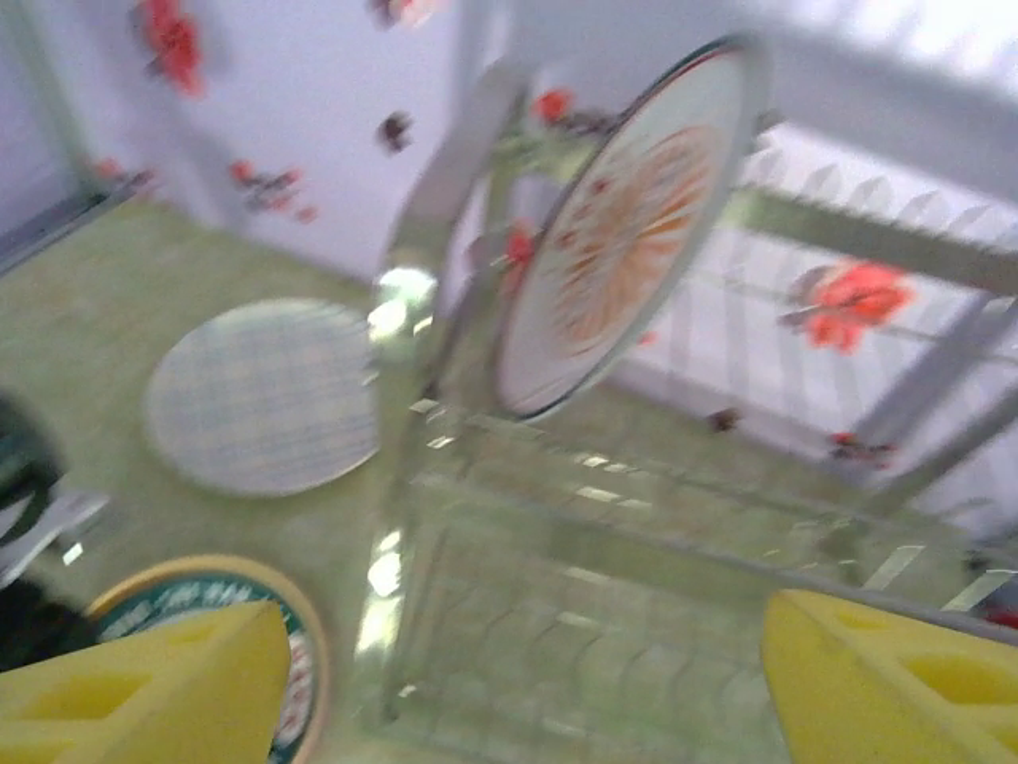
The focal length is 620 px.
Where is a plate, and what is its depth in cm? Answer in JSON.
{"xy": [630, 223], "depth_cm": 28.1}
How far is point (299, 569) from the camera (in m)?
0.544
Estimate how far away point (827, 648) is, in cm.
7.5
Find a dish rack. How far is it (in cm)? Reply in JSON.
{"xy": [578, 565], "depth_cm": 22.5}
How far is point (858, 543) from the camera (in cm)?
60.5
